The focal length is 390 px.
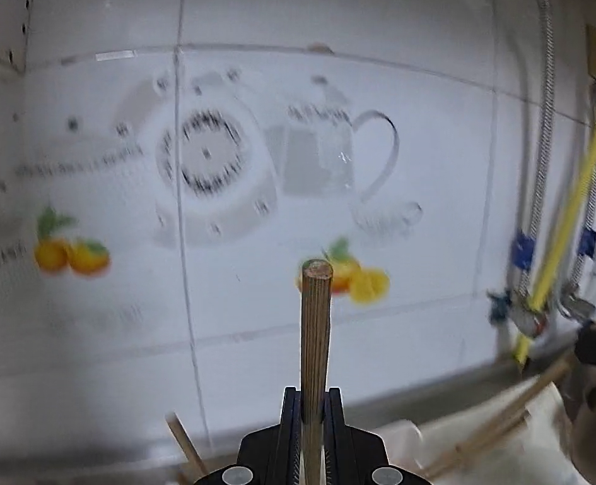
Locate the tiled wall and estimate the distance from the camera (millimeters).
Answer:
(246, 83), 292 millimeters

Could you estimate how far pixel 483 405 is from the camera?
18.38 inches

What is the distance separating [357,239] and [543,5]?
344mm

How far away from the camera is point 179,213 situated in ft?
0.98

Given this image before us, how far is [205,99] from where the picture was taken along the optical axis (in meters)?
0.28

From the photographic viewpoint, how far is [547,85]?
1.110ft

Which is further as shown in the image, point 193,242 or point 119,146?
point 193,242

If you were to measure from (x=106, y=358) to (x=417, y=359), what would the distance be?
0.34m

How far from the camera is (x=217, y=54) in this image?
27.7cm

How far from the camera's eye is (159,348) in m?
0.32

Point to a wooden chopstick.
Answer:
(314, 336)

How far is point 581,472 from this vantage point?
0.37 meters

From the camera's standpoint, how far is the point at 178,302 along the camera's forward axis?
31.7cm

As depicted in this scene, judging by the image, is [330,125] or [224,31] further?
[330,125]

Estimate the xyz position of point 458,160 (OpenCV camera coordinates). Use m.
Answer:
(0.167, -0.091, 0.382)

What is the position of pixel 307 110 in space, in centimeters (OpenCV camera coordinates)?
(0.7, -11.1, 31.5)

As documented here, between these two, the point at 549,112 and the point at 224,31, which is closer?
the point at 224,31

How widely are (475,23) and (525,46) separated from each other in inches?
3.48

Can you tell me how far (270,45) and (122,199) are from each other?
6.63 inches
